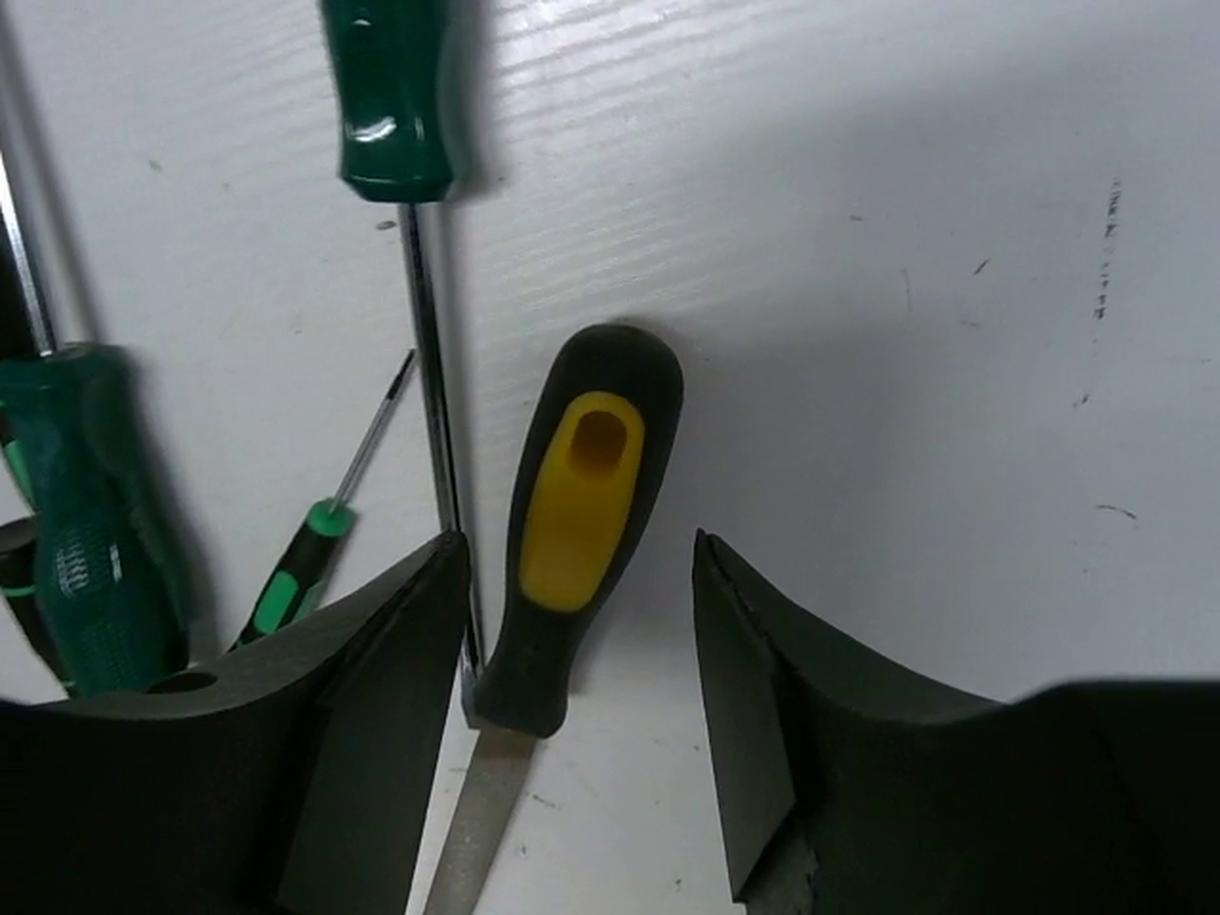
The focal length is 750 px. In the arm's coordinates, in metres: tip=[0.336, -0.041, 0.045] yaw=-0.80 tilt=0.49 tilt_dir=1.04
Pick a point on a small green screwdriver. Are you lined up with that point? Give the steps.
Small green screwdriver: pixel (307, 557)
Spot straight below the gripper: (580, 547)
Error right in the image ~ -0.073 m
Error up in the image ~ -0.022 m
Image right, in the arm's axes = (cos(yaw), sin(yaw)) = (cos(-0.80), sin(-0.80)) = (0.697, -0.717)
Image up, in the arm's axes = (-sin(yaw), cos(yaw)) = (0.717, 0.697)
Move = error right * image right + error up * image up = -0.073 * (0.697, -0.717) + (-0.022) * (0.717, 0.697) = (-0.067, 0.037) m
Target = tip + move = (0.336, -0.041) + (-0.067, 0.037) = (0.269, -0.004) m
Length of the move = sqrt((-0.067)**2 + 0.037**2) = 0.077 m
Lined up (within 0.02 m)? 0.077 >= 0.02, so no
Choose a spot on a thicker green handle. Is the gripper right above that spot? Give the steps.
Thicker green handle: pixel (77, 521)
Spot straight below the gripper: (580, 547)
Error right in the image ~ -0.122 m
Error up in the image ~ -0.008 m (measured parallel to the ground, though from here the point appears above the landing spot)
Image right, in the arm's axes = (cos(yaw), sin(yaw)) = (cos(-0.80), sin(-0.80)) = (0.697, -0.717)
Image up, in the arm's axes = (-sin(yaw), cos(yaw)) = (0.717, 0.697)
Move = error right * image right + error up * image up = -0.122 * (0.697, -0.717) + (-0.008) * (0.717, 0.697) = (-0.091, 0.082) m
Target = tip + move = (0.336, -0.041) + (-0.091, 0.082) = (0.245, 0.041) m
Length of the move = sqrt((-0.091)**2 + 0.082**2) = 0.122 m
Lined up (within 0.02 m)? 0.122 >= 0.02, so no
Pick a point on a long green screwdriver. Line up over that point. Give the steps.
Long green screwdriver: pixel (391, 98)
Spot straight below the gripper: (580, 547)
Error right in the image ~ -0.032 m
Error up in the image ~ 0.082 m
Image right, in the arm's axes = (cos(yaw), sin(yaw)) = (cos(-0.80), sin(-0.80)) = (0.697, -0.717)
Image up, in the arm's axes = (-sin(yaw), cos(yaw)) = (0.717, 0.697)
Move = error right * image right + error up * image up = -0.032 * (0.697, -0.717) + 0.082 * (0.717, 0.697) = (0.036, 0.080) m
Target = tip + move = (0.336, -0.041) + (0.036, 0.080) = (0.372, 0.039) m
Length of the move = sqrt(0.036**2 + 0.080**2) = 0.088 m
Already lined up (within 0.02 m)? 0.088 >= 0.02, so no
